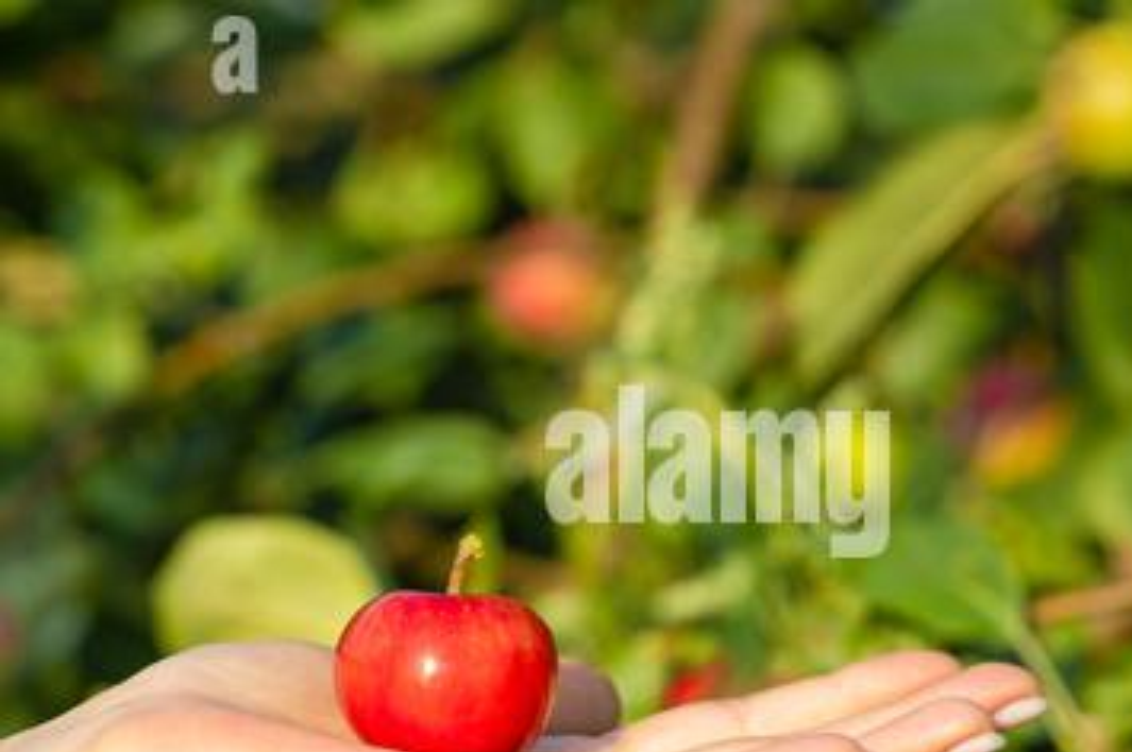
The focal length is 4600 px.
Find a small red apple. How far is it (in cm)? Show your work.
Pixel: (448, 670)
Edge pixels: (336, 670), (556, 670)
Apparent span = 556 - 336 = 220 px
Physical span ≈ 4.1 cm
Distance = focal length * physical span / apparent span = 4600 * 4.1 / 220 = 85.7 cm
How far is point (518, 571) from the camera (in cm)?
123.0
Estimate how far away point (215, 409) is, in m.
1.28
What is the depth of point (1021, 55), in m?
1.13
